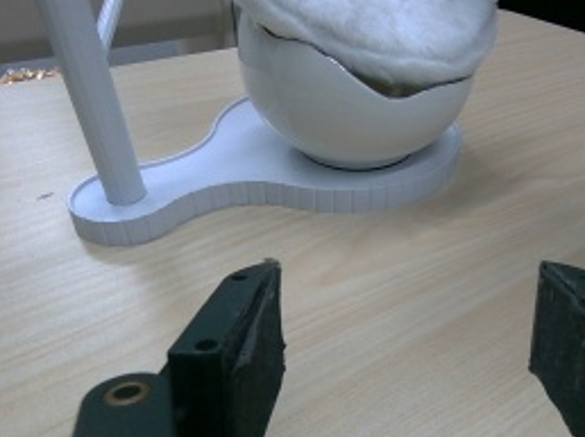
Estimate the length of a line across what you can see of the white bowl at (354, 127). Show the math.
True size ≈ 10.8 cm
Edge pixels: (243, 76), (439, 133)
Size in pixels = √((439 − 243)² + (133 − 76)²) = 204 px
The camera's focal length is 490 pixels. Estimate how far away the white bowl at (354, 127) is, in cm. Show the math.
Depth = focal length × true size / size in pixels = 490 × 10.8 / 204 = 25.9 cm
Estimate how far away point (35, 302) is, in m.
0.216
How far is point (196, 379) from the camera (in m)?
0.069
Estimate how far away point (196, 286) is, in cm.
22.9
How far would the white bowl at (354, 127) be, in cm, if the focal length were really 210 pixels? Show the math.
Depth = focal length × true size / size in pixels = 210 × 10.8 / 204 = 11.1 cm
